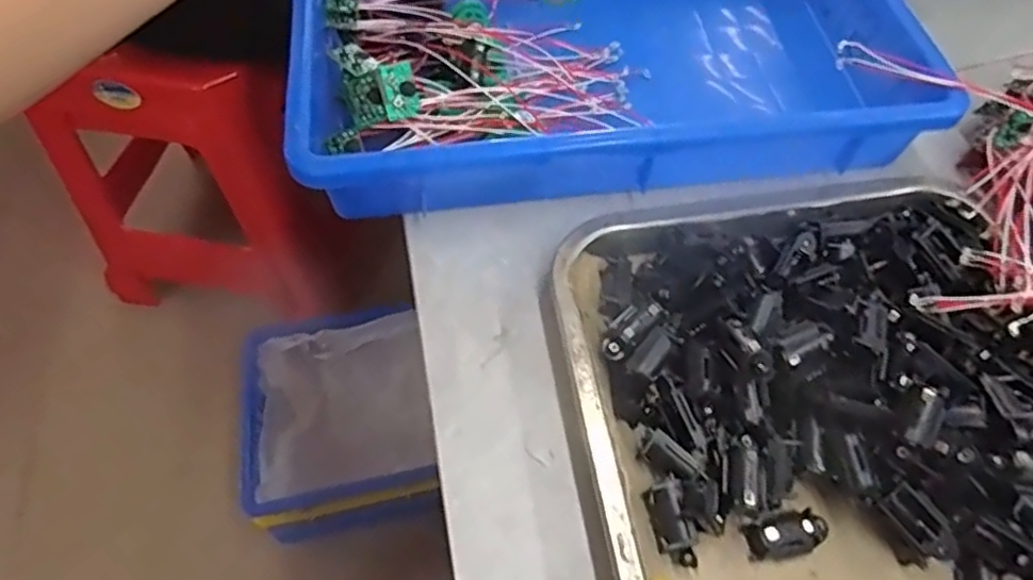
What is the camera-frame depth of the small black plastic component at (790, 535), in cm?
29.8
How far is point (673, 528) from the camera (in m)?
0.289
